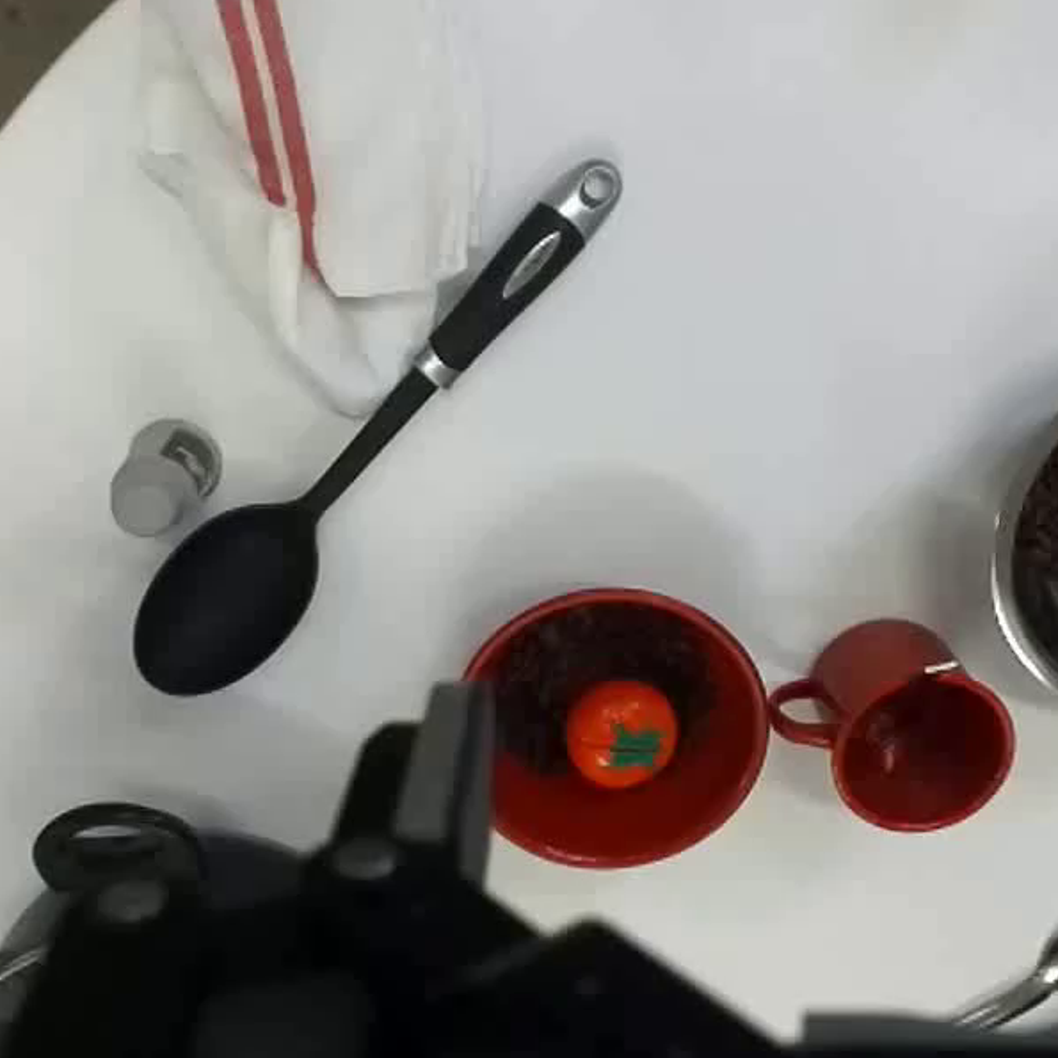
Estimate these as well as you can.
To make space for a caption beside the grey shaker, away from the red cup, should the image be padded on the right or left edge? Return JSON.
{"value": "left"}
If you scanned the image starting at its right edge, which would you reach last, the grey shaker or the red cup? Return JSON.
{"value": "the grey shaker"}
